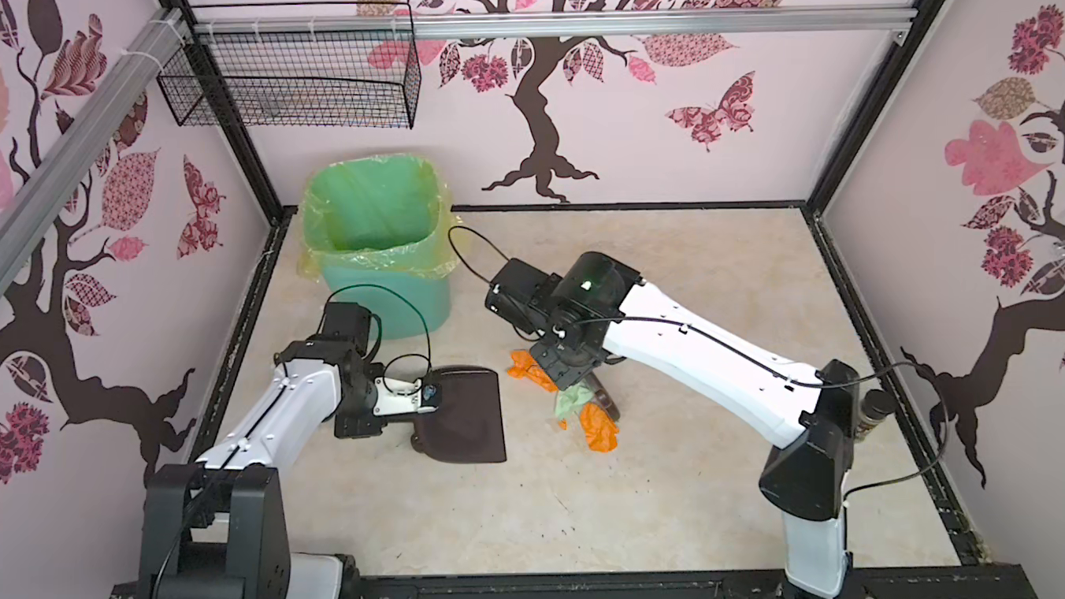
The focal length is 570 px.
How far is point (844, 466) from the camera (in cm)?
51.3
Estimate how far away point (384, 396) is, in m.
0.791
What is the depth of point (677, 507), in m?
0.852
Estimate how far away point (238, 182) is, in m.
1.140
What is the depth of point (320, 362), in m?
0.615
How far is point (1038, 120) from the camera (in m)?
0.743
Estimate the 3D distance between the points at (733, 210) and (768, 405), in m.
0.845
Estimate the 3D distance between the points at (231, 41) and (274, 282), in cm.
43.9
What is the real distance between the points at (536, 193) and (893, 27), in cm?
70.1
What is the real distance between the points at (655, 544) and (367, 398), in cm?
45.9
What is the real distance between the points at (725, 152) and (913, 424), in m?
0.602
